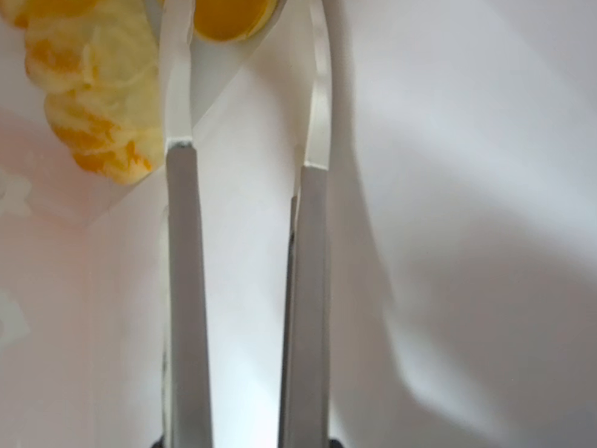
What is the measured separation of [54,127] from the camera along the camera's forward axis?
0.694ft

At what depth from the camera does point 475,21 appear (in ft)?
0.362

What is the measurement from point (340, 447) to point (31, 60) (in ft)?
0.701

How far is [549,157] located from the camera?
0.327 feet

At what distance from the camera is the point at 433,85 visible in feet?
0.384

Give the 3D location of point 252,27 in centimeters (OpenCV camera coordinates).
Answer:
(-2.0, -7.9, 17.5)

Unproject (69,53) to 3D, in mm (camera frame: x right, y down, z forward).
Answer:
(-110, -78, 185)

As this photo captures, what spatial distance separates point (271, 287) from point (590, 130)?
0.110 metres

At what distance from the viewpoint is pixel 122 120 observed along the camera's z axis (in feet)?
0.664

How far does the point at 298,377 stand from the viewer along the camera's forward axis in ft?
0.310

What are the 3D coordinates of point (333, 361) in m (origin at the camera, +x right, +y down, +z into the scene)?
(0.011, 0.045, 0.145)

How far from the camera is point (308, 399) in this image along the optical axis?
0.092 m

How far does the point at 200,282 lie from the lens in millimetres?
105

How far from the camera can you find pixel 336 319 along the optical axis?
145 millimetres
